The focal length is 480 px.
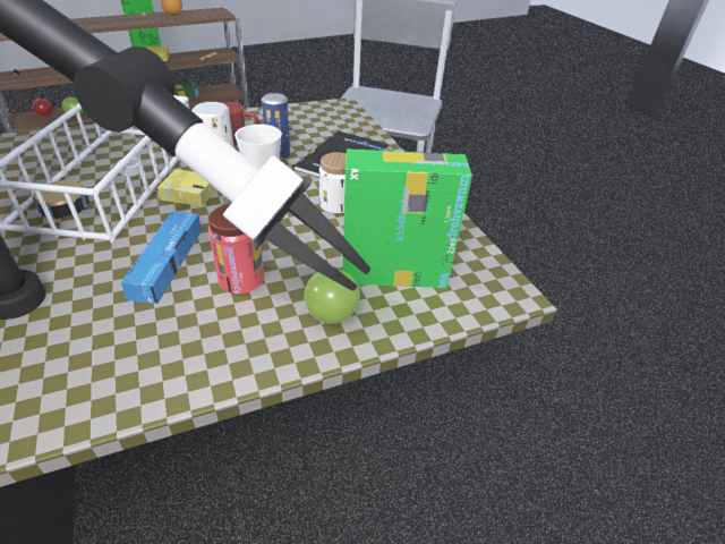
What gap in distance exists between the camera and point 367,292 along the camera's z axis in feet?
2.517

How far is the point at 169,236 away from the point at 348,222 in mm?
310

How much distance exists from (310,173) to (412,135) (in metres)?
0.991

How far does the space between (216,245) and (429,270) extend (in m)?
0.323

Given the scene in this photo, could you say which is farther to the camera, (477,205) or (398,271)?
(477,205)

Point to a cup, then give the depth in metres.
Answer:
(258,136), 0.992 metres

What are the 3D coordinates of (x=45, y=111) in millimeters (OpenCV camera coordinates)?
(-1189, -602, 1815)

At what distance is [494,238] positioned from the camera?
86.12 inches

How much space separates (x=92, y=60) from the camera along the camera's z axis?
1.383 ft

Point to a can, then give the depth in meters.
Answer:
(278, 119), 1.011 meters

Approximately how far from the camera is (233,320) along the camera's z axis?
70.9 centimetres

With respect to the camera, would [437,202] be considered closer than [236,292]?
Yes

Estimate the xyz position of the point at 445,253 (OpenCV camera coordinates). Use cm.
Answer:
(12.7, -2.9, 73.7)

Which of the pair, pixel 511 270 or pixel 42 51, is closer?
pixel 42 51

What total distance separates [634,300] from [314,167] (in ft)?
4.955

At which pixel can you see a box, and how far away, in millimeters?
(404, 215), 692 millimeters

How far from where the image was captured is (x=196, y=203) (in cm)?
92.4

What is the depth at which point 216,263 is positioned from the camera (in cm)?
71.9

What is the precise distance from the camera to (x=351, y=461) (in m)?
1.353

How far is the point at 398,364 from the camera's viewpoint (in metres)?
0.689
